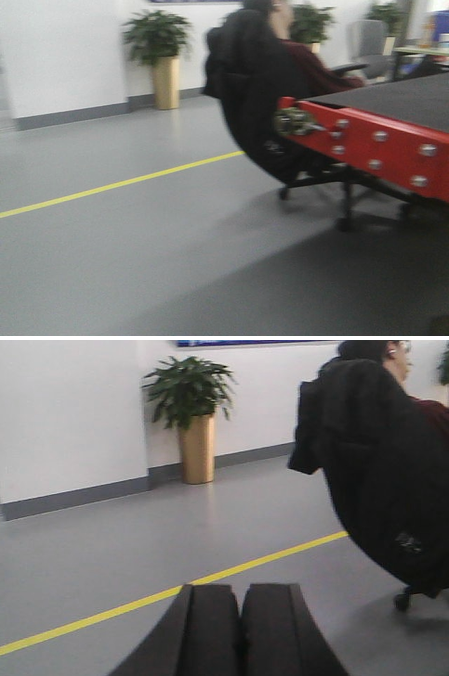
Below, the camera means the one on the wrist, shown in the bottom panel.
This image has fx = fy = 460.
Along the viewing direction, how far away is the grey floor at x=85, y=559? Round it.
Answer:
8 ft
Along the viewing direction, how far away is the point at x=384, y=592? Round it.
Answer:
6 ft
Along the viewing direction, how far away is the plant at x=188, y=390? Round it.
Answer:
11 ft
